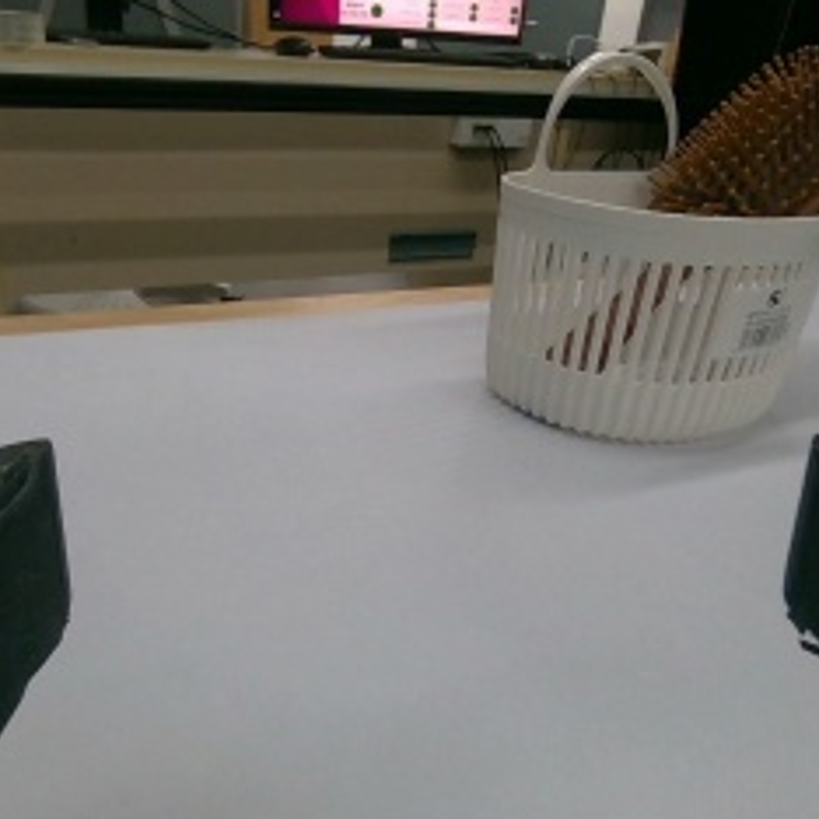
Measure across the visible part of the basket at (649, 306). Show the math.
Actual size ≈ 14.1 cm
Opposite edges: (500, 203), (804, 320)
Size in the image = √((804 − 500)² + (320 − 203)²) = 326 px
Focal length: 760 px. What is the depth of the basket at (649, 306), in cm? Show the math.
Depth = focal length × actual size ÷ size in the image = 760 × 14.1 ÷ 326 = 32.9 cm
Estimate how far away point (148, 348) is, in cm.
41.2
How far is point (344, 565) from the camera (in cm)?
24.9
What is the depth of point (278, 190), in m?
1.489
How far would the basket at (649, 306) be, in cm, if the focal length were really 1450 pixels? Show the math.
Depth = focal length × actual size ÷ size in the image = 1450 × 14.1 ÷ 326 = 62.7 cm
